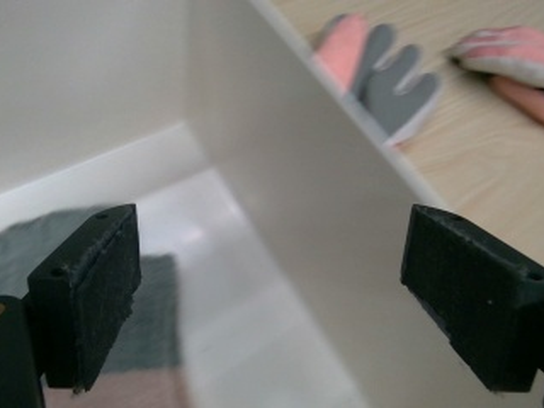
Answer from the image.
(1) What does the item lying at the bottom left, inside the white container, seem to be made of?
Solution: It seems to be made of soft fabric.
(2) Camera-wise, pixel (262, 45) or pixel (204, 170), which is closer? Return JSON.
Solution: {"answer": "pixel (262, 45)"}
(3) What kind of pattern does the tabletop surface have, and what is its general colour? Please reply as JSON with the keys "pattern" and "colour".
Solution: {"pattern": "wood grain", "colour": "light tan"}
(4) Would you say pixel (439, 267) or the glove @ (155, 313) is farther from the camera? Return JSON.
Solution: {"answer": "glove @ (155, 313)"}
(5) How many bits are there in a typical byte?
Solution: Eight bits
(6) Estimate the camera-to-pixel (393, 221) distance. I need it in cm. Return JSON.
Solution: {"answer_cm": 15.1}
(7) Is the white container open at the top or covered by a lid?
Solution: It is open at the top, with no lid over it.
